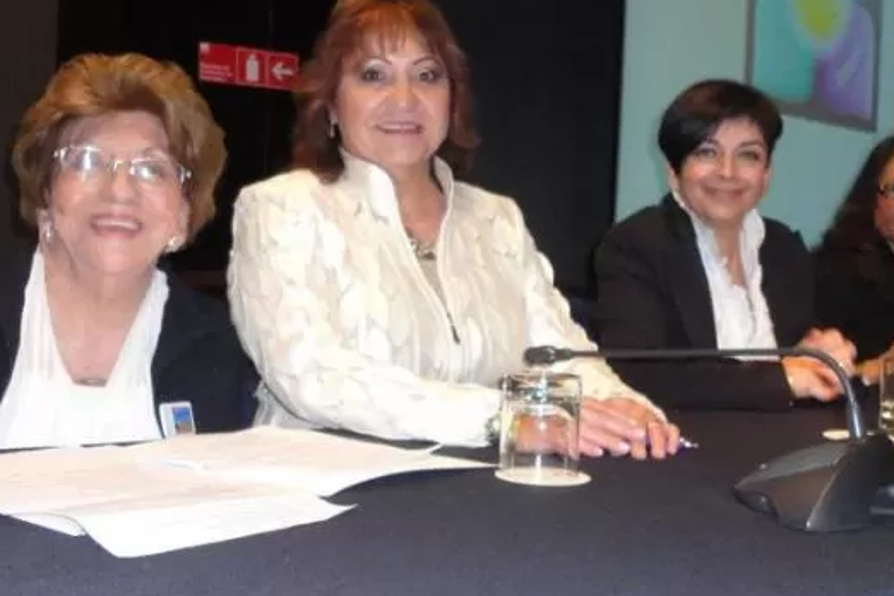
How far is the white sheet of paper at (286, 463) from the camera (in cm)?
109.9
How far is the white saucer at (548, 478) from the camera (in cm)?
112.2
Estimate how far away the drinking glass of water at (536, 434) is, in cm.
116.8
